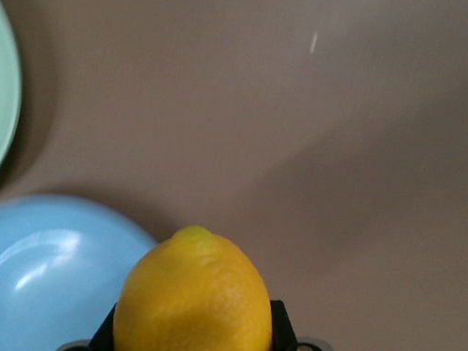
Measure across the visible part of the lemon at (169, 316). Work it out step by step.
Actual size ≈ 5.3 cm
Edge pixels: (114, 316), (270, 316)
Size in the image = 270 − 114 = 156 px
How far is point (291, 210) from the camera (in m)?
0.260
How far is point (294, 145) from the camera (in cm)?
25.4
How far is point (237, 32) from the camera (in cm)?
24.5
